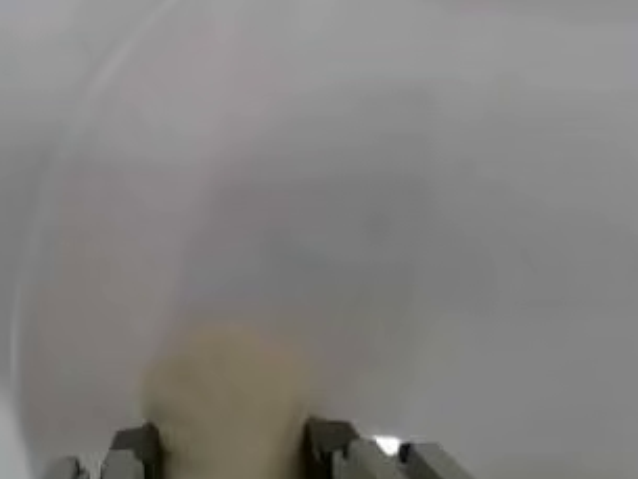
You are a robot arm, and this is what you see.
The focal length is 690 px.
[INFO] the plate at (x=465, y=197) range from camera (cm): 24.9
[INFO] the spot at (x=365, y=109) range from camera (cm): 24.5
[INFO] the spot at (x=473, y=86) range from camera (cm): 25.1
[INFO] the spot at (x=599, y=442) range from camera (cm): 24.8
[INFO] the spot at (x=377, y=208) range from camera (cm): 24.4
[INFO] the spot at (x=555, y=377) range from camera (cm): 24.8
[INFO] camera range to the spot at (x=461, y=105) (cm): 25.0
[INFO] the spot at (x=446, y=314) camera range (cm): 24.5
